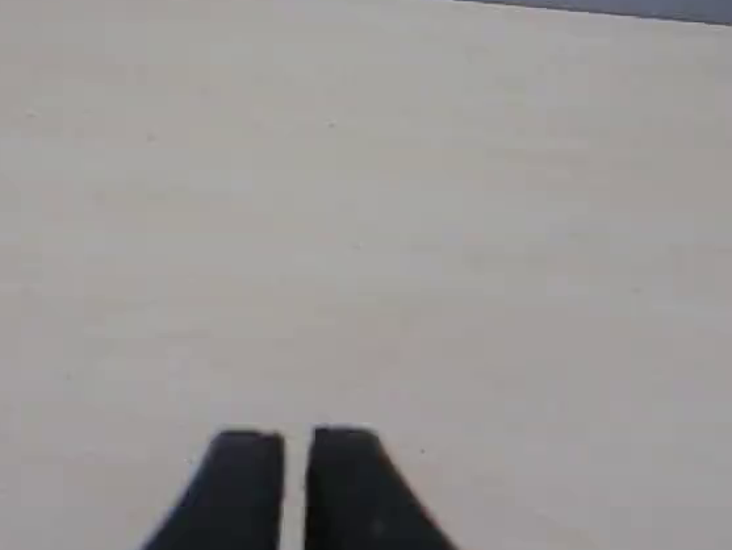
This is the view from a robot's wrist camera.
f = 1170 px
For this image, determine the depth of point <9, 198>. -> Estimated at 18.0 in.
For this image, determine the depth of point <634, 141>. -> Estimated at 21.6 in.
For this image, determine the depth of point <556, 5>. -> Estimated at 27.5 in.
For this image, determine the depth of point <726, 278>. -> Estimated at 18.3 in.
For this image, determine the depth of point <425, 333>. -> Estimated at 16.4 in.
